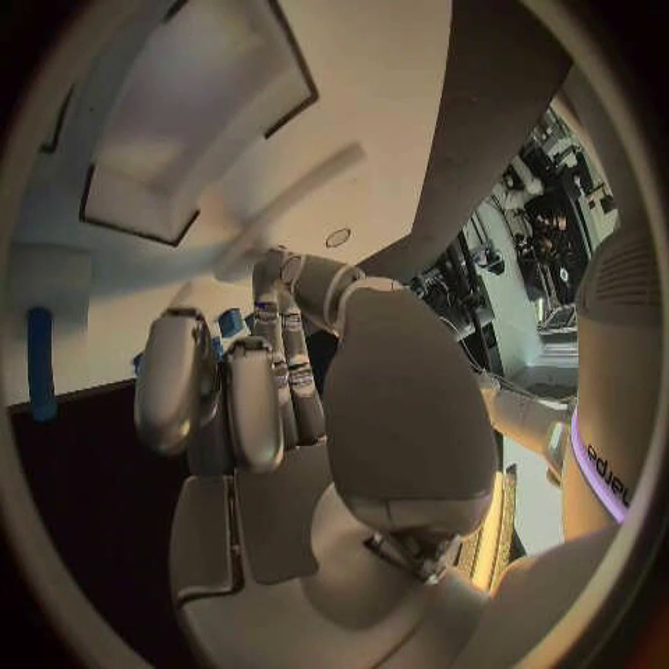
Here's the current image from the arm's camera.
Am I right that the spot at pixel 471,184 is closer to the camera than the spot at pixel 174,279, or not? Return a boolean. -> false
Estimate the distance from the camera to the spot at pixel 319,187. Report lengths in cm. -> about 9.1 centimeters
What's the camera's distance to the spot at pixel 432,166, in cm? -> about 11.2 centimeters
